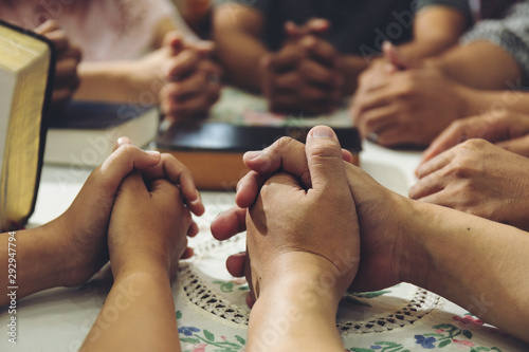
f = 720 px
How far away does the spot at pixel column 29, row 253 sit from the point where this was shot? Reply in plain English.
The distance between the camera and the spot at pixel column 29, row 253 comes out to 550 mm.
Find the distance between the dark book cover located at column 240, row 136 and the camera. Reply in plain English.
The z-distance from the camera to the dark book cover located at column 240, row 136 is 766 mm.
Find the distance between the spot at pixel column 353, row 248 and the blurred book on table located at column 242, row 136. Reply in plain English.
Going straight from the spot at pixel column 353, row 248 to the blurred book on table located at column 242, row 136 covers 259 mm.
how much farther is the blurred book on table located at column 242, row 136 compared to the spot at pixel column 353, row 248
Reply in plain English.
How much farther the blurred book on table located at column 242, row 136 is than the spot at pixel column 353, row 248 from the camera: 223 mm.
What's the straight distance from the dark book cover located at column 240, row 136 over to the spot at pixel column 278, row 212? Reply in plain English.
A straight line from the dark book cover located at column 240, row 136 to the spot at pixel column 278, row 212 would be 232 mm long.
Is the spot at pixel column 516, row 245 out past 1000 mm from the camera? (yes/no)
no
Camera-to-spot at pixel column 278, row 212 range? Reply in plain English.
Looking through the camera, the spot at pixel column 278, row 212 is about 548 mm away.
